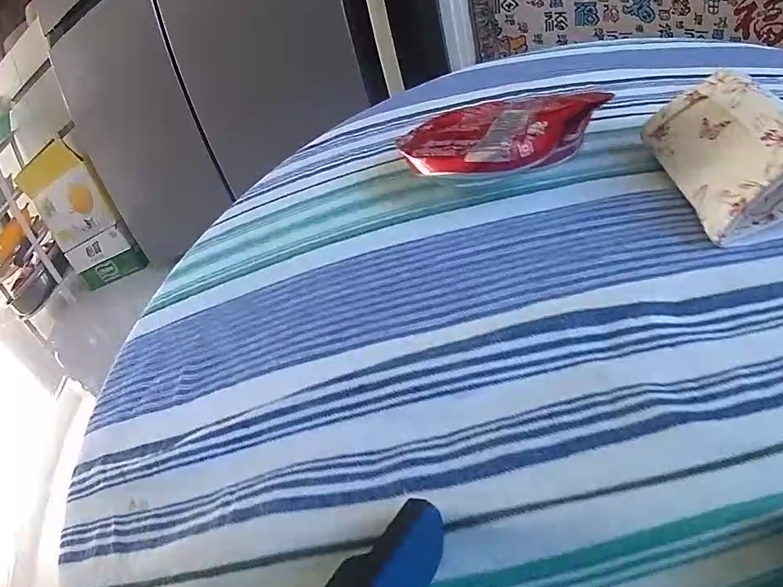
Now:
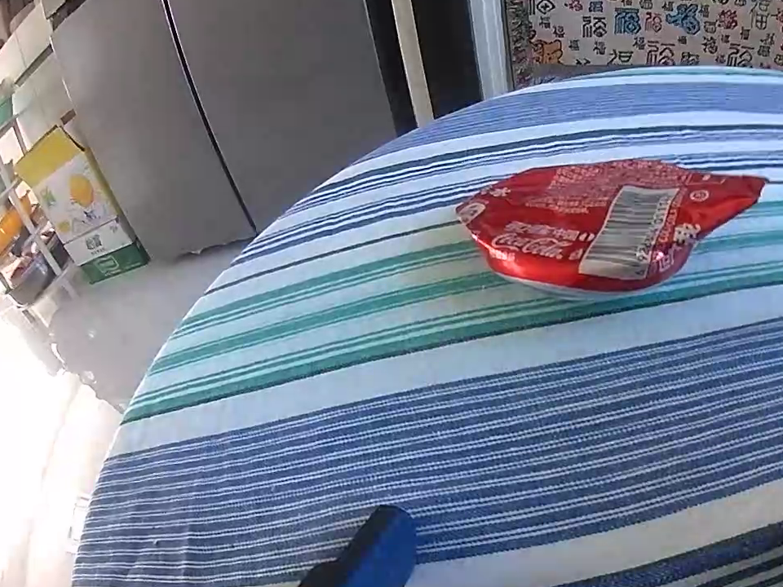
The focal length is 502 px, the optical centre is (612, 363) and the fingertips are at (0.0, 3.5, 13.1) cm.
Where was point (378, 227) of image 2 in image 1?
[347, 167]
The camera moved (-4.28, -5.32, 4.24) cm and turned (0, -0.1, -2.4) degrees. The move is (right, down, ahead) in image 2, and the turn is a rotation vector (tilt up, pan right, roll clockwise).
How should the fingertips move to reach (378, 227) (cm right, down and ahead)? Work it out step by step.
In image 1: (347, 167)
Lens distortion: too large to triangulate
Depth by eye ≈ 17.4 cm
Right of the camera ≈ -9.1 cm
Down from the camera ≈ -5.3 cm
Offset = (right, down, depth) − fingertips = (-9.1, -5.3, 17.4) − (0.0, 3.5, 13.1) = (-9.1, -8.8, 4.3) cm
Would closing now pinch that exact spot? no
